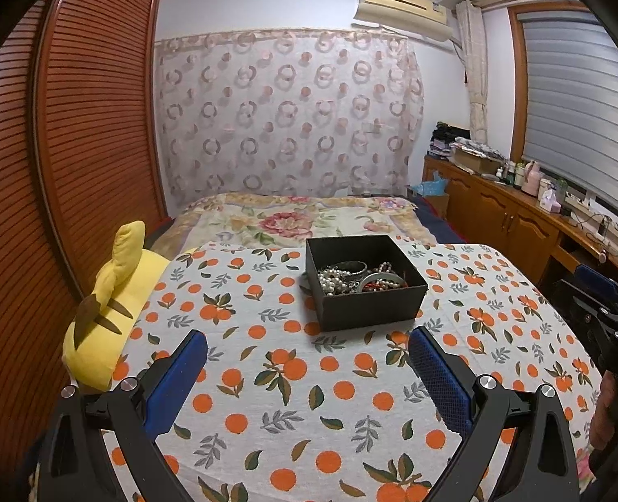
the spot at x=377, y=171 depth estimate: 213.0 cm
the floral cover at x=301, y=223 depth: 120.9 cm
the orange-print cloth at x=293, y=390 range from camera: 21.4 cm
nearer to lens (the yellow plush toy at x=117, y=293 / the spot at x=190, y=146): the yellow plush toy at x=117, y=293
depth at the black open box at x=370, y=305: 26.7 cm
